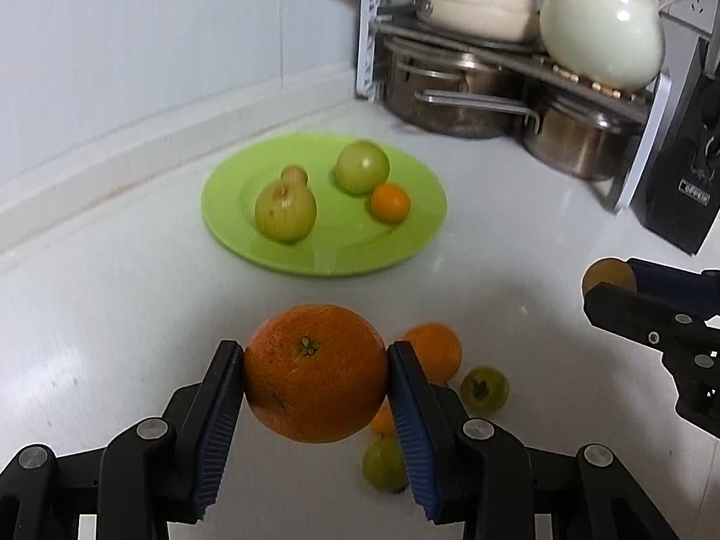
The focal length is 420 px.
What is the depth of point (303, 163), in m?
0.428
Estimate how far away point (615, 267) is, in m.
0.144
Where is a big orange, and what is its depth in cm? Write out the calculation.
Pixel: (317, 361)
Endpoints: (244, 373), (387, 373)
Span in pixels = 387 - 244 = 143 px
True span ≈ 3.7 cm
Depth = focal length · true span / span in pixels = 420 · 3.7 / 143 = 10.9 cm
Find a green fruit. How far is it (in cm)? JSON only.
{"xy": [385, 465], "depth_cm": 18.0}
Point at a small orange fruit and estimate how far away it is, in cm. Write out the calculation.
Pixel: (388, 203)
Endpoints: (370, 198), (410, 208)
Span in pixels = √((410 - 370)² + (208 - 198)²) = 41 px
True span ≈ 3.5 cm
Depth = focal length · true span / span in pixels = 420 · 3.5 / 41 = 35.9 cm
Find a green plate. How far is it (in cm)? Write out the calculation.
Pixel: (347, 242)
Endpoints: (201, 205), (446, 205)
Span in pixels = 446 - 201 = 245 px
True span ≈ 21.4 cm
Depth = focal length · true span / span in pixels = 420 · 21.4 / 245 = 36.7 cm
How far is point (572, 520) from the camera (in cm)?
5.3
